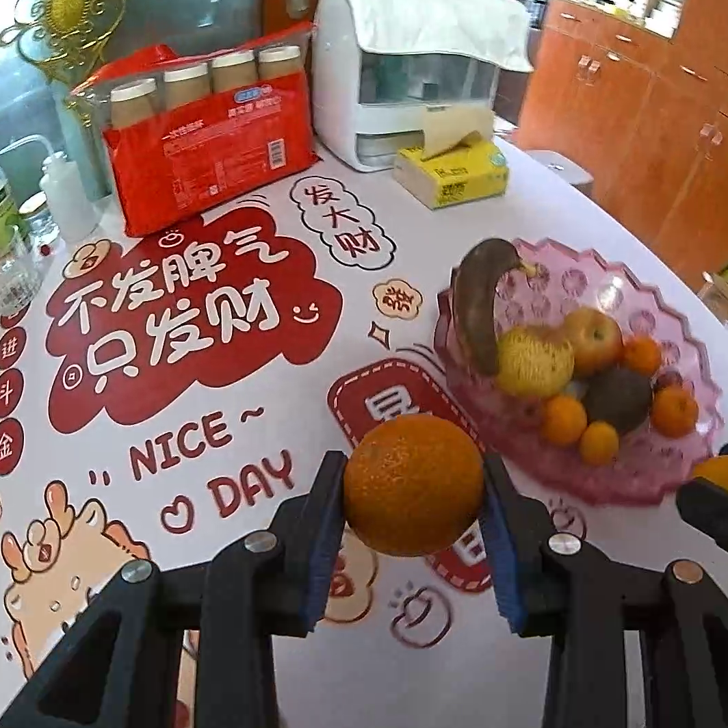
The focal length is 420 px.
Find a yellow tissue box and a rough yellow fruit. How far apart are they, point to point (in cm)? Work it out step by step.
Yellow tissue box: at (474, 170), depth ≈ 51.9 cm
Rough yellow fruit: at (535, 355), depth ≈ 31.7 cm
Offset in the image plane ≈ 25.0 cm
Depth offset = 51.9 - 31.7 = 20.2 cm
Straight-line distance = √(offset in the image plane² + depth offset²) = √(25.0² + 20.2²) = 32.1 cm
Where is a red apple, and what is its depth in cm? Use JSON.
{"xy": [596, 336], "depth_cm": 35.2}
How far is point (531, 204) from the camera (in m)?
0.577
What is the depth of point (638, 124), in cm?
147.9
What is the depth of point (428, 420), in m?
0.109
